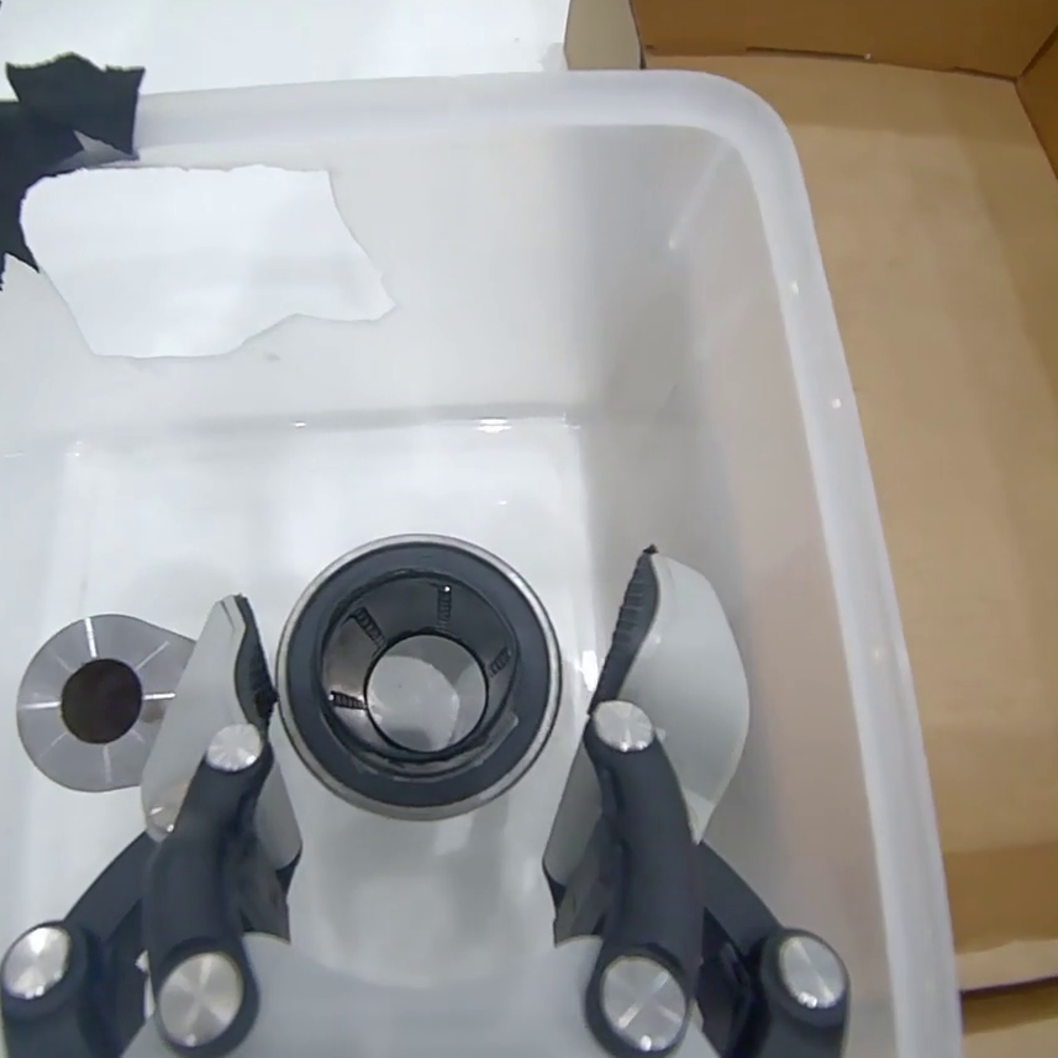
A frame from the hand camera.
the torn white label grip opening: 7cm.
